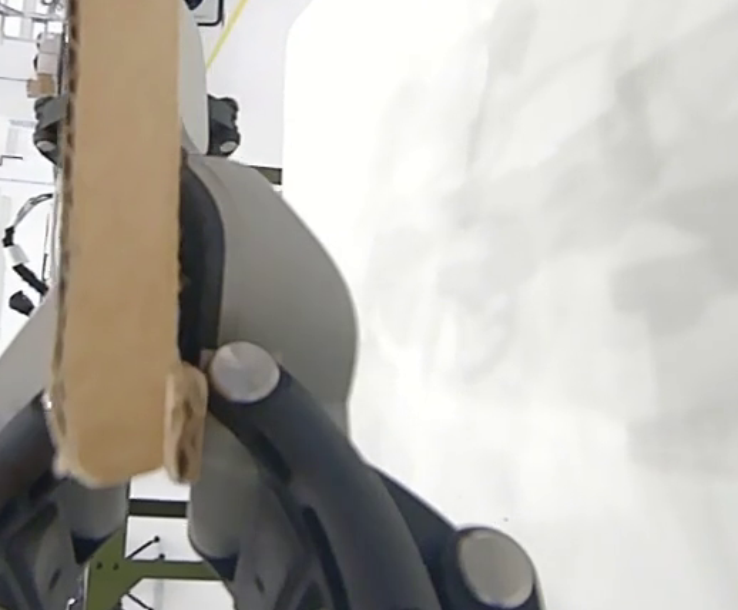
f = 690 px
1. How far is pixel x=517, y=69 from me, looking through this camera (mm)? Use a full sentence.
The distance from the camera to pixel x=517, y=69 comes out to 380 mm.
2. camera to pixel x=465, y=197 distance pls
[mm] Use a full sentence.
Pixel x=465, y=197 appears at a camera distance of 432 mm.
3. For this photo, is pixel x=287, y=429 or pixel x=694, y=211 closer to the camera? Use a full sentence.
Comparing pixel x=287, y=429 and pixel x=694, y=211, the smaller distance from the camera belongs to pixel x=287, y=429.
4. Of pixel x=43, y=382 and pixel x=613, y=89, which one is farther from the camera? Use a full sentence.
Of pixel x=613, y=89 and pixel x=43, y=382, the more remote from the camera is pixel x=613, y=89.
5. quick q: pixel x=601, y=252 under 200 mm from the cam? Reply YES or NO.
NO.
